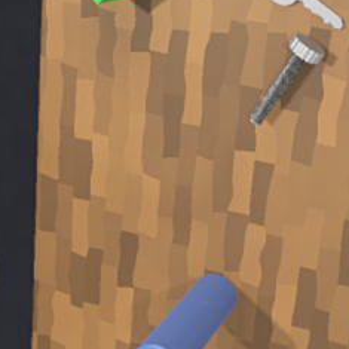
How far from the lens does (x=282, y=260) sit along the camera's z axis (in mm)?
466

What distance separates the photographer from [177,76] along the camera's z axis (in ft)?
1.50

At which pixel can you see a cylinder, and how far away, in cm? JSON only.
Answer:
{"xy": [183, 333], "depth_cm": 42.7}

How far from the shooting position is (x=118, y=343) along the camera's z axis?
0.54 m

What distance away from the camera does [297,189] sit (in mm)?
448
